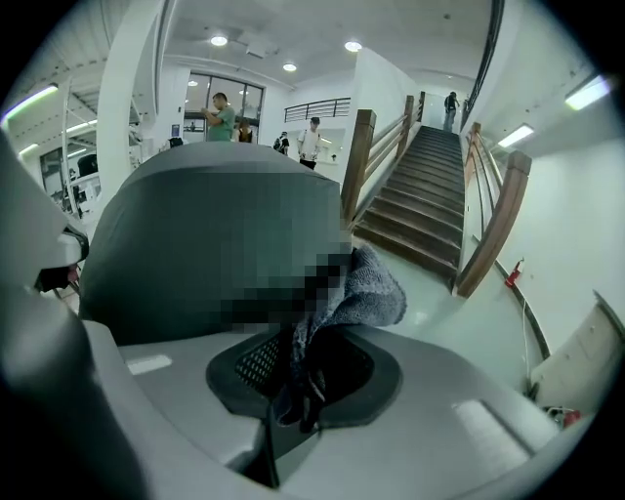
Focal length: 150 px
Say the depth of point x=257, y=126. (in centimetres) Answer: 583.9 cm
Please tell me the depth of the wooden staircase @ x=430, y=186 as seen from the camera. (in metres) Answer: 1.749 m
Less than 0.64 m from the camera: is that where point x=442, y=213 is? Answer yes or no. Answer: no
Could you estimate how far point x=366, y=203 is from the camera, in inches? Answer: 69.8 in
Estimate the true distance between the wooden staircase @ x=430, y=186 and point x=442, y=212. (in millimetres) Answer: 547 mm
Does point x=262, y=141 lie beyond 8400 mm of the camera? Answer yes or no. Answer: no
